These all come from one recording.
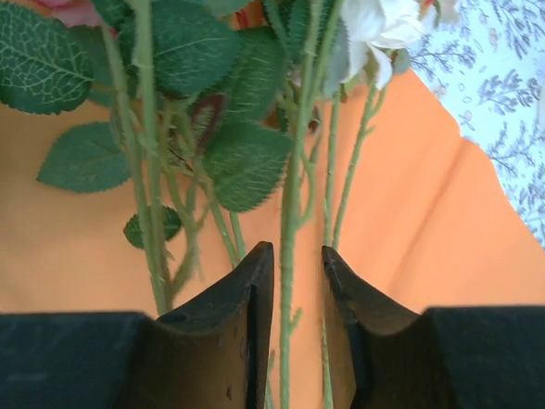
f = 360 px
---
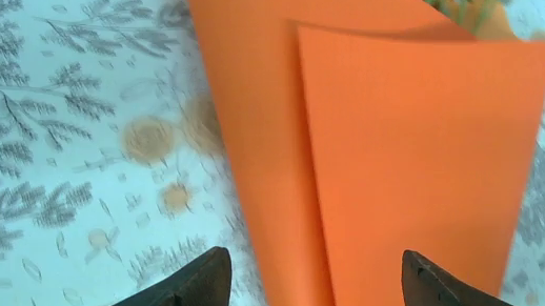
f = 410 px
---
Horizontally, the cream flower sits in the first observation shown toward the right.
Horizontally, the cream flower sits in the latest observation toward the left.
